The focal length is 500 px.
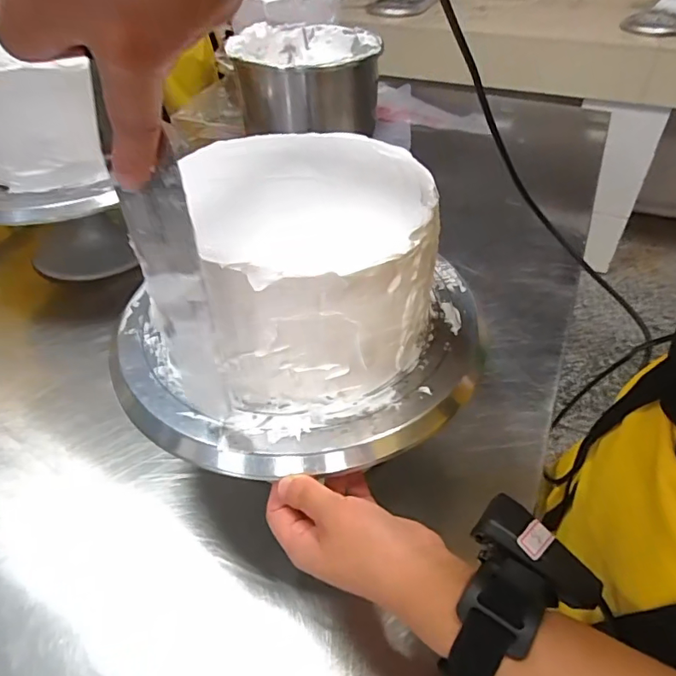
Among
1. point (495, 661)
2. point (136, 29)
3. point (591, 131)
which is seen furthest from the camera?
point (591, 131)

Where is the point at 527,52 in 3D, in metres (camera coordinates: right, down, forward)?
(0.634, -0.950, 1.649)

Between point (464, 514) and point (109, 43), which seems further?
point (464, 514)

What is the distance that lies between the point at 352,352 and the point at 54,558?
0.31 m

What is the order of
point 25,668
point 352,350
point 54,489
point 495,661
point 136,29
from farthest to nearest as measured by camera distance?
point 54,489, point 25,668, point 352,350, point 495,661, point 136,29

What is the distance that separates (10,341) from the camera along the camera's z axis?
59.5 centimetres

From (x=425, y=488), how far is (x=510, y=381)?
0.537 ft

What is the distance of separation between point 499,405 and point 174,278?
0.37m

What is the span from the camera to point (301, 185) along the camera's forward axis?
1.077 feet

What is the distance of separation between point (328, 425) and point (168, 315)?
124 mm

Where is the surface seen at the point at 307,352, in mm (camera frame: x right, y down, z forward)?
(-18, 9, 310)

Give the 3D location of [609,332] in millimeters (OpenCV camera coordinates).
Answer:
(940, -20, 1674)

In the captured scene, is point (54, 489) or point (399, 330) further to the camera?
point (54, 489)

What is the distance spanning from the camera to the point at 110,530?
1.387 feet

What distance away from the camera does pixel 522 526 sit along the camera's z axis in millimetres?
279

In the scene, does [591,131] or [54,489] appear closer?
[54,489]

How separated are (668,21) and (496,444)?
1822 mm

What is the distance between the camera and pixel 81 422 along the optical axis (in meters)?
0.51

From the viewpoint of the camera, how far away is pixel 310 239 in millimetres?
288

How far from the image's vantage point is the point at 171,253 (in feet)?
0.78

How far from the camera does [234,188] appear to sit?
32.7cm

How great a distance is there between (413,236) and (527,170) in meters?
1.62

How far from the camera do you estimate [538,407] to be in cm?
50.1
